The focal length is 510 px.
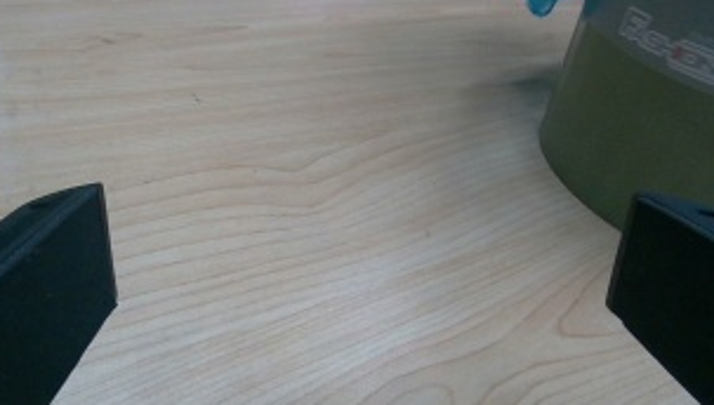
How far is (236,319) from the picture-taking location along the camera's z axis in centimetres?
17.3

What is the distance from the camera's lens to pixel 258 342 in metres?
0.17

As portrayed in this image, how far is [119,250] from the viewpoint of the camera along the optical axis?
0.607ft

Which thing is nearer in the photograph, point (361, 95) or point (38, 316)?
point (38, 316)

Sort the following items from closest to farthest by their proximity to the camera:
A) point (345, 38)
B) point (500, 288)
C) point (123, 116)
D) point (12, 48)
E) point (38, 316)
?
point (38, 316), point (500, 288), point (123, 116), point (12, 48), point (345, 38)

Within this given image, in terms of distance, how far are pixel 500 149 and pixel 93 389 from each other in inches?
8.84

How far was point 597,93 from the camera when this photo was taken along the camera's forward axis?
0.796 feet

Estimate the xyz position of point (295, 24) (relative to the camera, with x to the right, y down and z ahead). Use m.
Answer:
(-0.045, -0.130, 0.367)

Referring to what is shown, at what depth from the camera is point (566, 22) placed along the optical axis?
1.513 feet

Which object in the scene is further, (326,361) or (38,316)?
(326,361)

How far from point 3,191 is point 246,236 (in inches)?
3.98

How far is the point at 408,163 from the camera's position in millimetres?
260

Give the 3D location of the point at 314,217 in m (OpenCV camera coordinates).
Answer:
(-0.018, 0.006, 0.218)

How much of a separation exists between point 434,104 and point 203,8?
0.19 meters

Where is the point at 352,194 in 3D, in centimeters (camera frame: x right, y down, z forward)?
(-0.3, -0.4, 23.4)

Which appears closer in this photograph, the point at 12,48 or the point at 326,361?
the point at 326,361

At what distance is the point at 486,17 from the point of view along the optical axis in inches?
17.48

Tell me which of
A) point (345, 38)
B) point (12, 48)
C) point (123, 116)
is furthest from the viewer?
point (345, 38)

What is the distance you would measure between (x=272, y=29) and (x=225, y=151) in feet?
0.50

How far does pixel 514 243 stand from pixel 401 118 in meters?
0.10

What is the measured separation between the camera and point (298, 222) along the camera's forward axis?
214mm

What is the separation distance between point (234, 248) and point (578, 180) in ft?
0.56

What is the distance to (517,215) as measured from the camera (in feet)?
0.80
